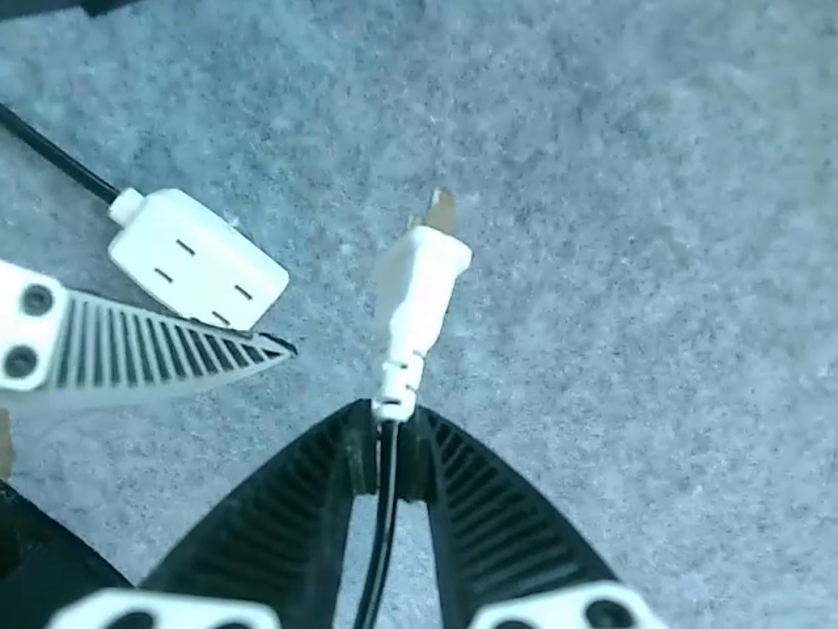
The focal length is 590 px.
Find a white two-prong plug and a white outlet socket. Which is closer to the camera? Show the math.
White two-prong plug: at (419, 281), depth ≈ 12.3 cm
White outlet socket: at (198, 256), depth ≈ 18.6 cm
Depths: 12.3 < 18.6
Closer: white two-prong plug
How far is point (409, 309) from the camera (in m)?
0.123
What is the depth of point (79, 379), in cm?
10.3
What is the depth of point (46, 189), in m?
0.196
